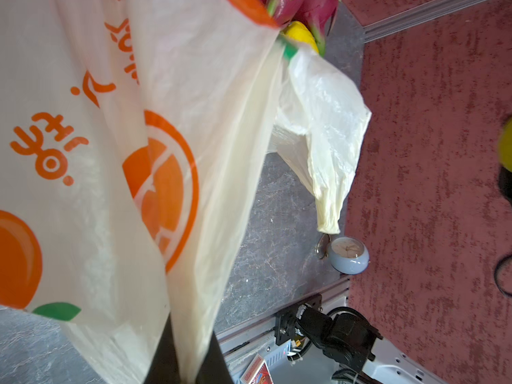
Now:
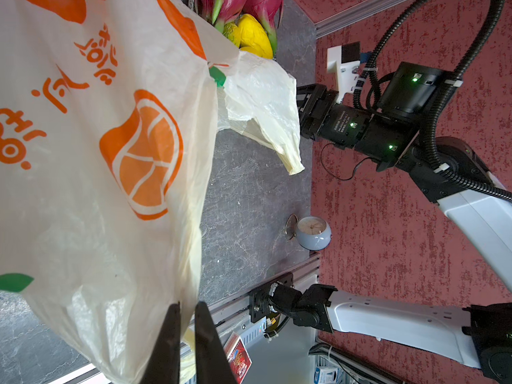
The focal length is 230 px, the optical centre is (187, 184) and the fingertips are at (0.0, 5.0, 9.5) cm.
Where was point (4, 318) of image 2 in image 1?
[40, 333]
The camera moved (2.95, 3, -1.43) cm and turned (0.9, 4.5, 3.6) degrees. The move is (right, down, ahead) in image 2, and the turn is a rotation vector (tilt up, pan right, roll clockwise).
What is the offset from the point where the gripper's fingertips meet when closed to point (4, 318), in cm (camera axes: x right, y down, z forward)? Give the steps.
Match in image 1: (40, 333)
Lens distortion: small
With the camera's turn undone = (40, 333) rotated by (-0.9, -4.5, -3.6) degrees = (22, 357)
Parallax in y = 357 - 318 = 39 px
Pixels from centre = 357 - 184 = 173 px
Depth = (focal length * move down - pixels from centre * move ahead) / parallax = (230 * 3 - 173 * (-1.43)) / 39 = (690 - (-247.39)) / 39 = 937.39 / 39 = 24.0 cm
Right of the camera ~ -19.2 cm
Down from the camera ~ 13.1 cm
Offset = (right, down, depth) - fingertips = (-19.2, 13.1, 24.0) - (0.0, 5.0, 9.5) = (-19.2, 8.1, 14.5) cm
Between the fingers? no
